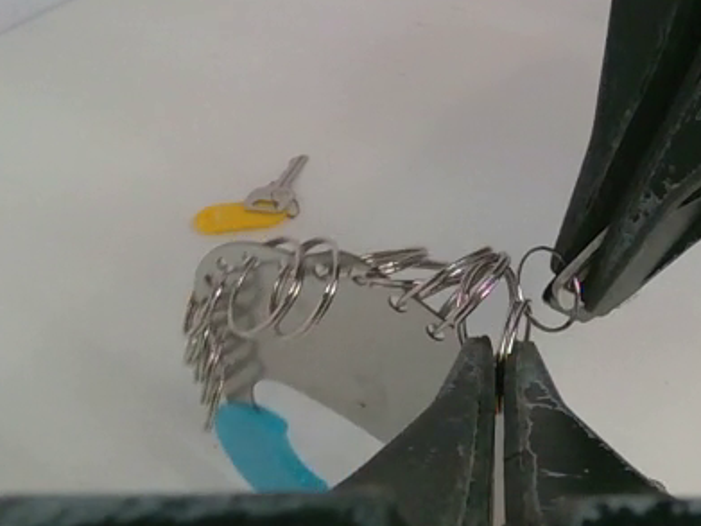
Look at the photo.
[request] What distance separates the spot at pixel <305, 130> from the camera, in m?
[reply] 0.47
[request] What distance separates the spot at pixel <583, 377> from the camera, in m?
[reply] 0.31
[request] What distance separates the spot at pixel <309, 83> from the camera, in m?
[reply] 0.50
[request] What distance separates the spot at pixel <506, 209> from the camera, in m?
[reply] 0.39
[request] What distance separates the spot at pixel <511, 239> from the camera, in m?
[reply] 0.38
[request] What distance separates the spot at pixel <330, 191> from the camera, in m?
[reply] 0.42
